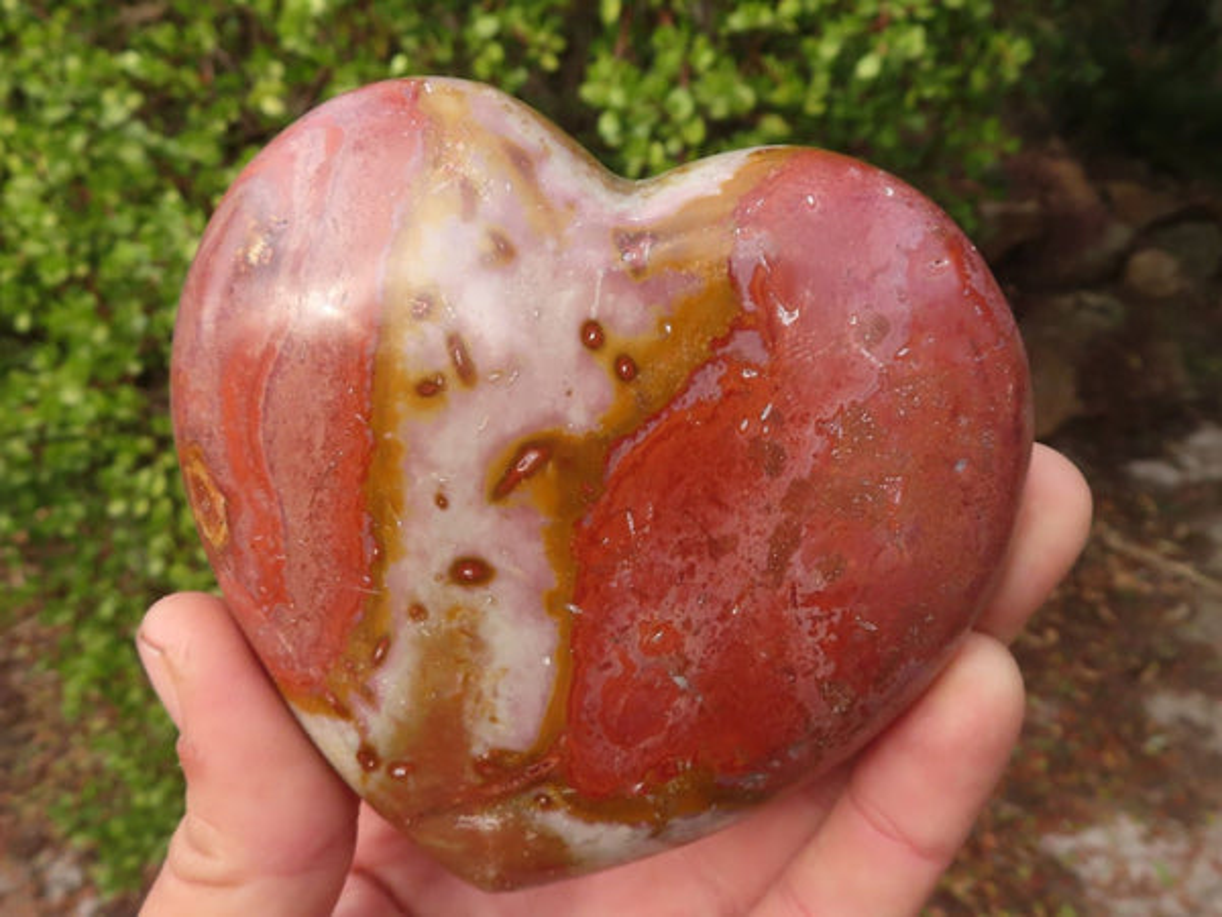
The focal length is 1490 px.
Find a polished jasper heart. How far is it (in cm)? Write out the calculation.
Pixel: (589, 465)
Opposite edges: (174, 380), (998, 551)
Size in pixels = sqrt((998 - 174)^2 + (551 - 380)^2) = 842 px
True size: about 9.6 cm
Distance from the camera = focal length * true size / size in pixels = 1490 * 9.6 / 842 = 17.0 cm
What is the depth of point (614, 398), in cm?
16.8
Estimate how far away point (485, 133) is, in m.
0.168
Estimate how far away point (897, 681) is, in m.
0.175
